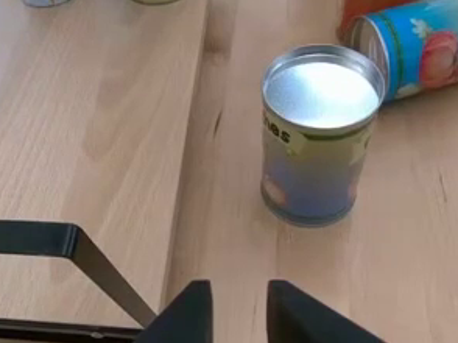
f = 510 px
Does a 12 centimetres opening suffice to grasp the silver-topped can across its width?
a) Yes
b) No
a)
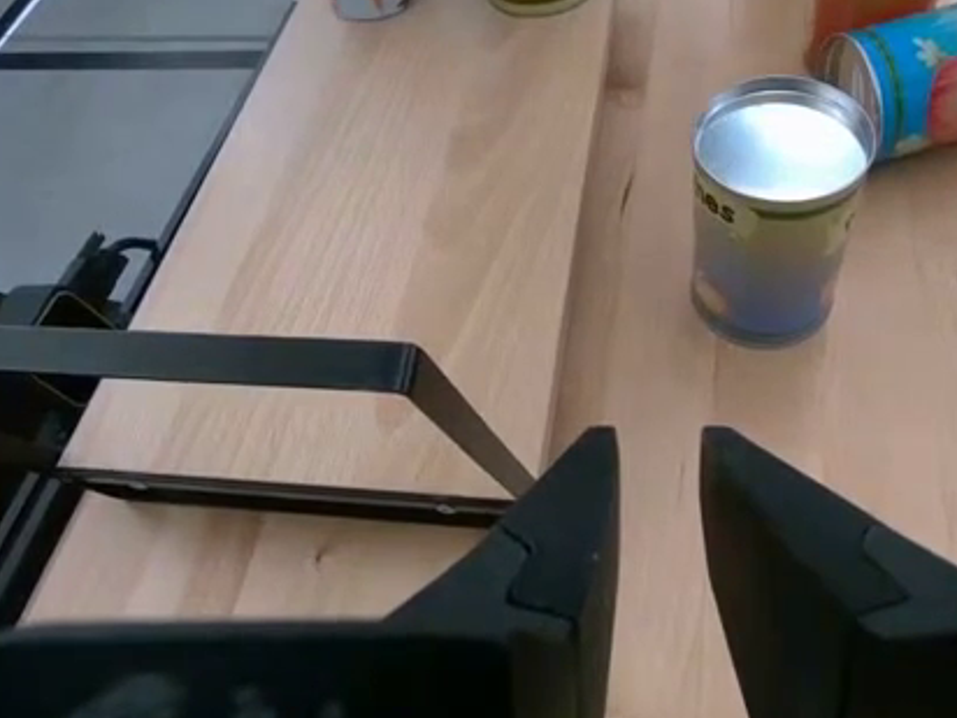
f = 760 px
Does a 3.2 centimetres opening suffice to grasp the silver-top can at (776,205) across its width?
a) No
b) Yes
a)
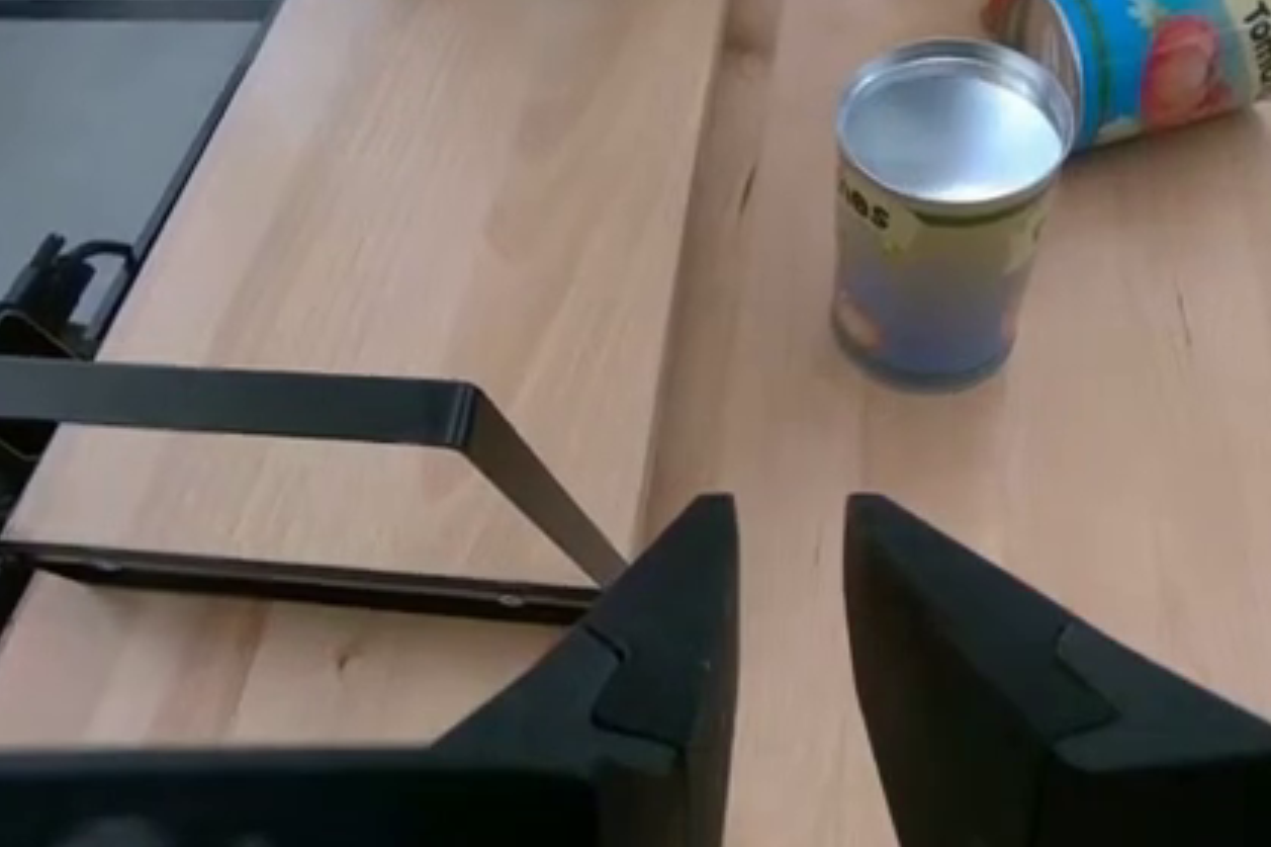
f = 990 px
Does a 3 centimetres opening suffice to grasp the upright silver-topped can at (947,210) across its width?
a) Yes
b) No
b)
